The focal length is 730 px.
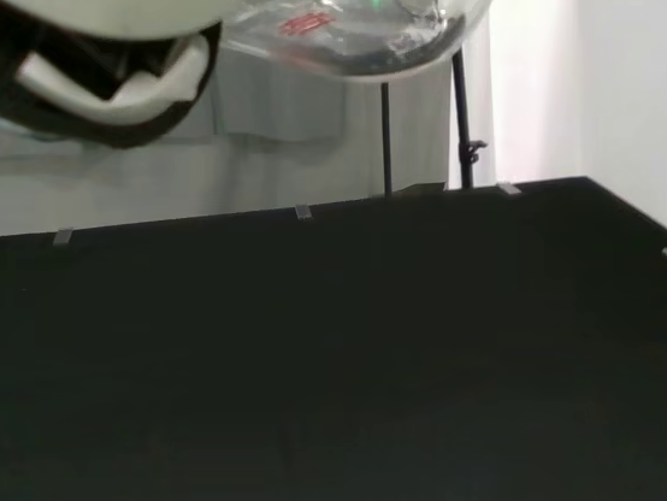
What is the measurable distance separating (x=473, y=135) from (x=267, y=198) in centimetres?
40.0

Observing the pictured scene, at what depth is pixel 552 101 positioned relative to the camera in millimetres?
1053

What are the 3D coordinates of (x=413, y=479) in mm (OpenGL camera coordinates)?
(56, -161, -514)

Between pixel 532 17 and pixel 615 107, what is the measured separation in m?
0.246

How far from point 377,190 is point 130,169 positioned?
47.2 cm

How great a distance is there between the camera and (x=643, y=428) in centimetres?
55.4

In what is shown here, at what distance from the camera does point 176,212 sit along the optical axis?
1.345 metres

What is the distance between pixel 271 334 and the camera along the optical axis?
695mm

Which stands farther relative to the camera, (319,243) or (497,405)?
(319,243)

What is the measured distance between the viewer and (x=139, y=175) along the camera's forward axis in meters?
1.298

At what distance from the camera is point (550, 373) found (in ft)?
2.038

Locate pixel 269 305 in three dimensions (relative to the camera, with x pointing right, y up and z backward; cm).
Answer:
(-6.5, -5.6, -74.4)

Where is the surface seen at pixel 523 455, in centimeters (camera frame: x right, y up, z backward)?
(13.7, -14.9, -53.2)

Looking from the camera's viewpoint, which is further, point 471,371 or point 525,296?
point 525,296

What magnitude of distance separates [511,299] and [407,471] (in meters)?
0.270

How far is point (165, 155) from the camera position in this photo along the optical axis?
1.303 m

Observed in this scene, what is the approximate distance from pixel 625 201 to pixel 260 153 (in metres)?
0.668

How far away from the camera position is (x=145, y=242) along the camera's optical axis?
89.4 centimetres

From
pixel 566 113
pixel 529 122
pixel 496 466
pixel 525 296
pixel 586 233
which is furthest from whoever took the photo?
pixel 529 122

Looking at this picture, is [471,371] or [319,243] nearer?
[471,371]

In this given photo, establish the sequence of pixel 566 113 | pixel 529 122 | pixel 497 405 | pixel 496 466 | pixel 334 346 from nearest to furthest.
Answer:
pixel 496 466, pixel 497 405, pixel 334 346, pixel 566 113, pixel 529 122

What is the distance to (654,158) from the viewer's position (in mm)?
838

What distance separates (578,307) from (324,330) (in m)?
0.249
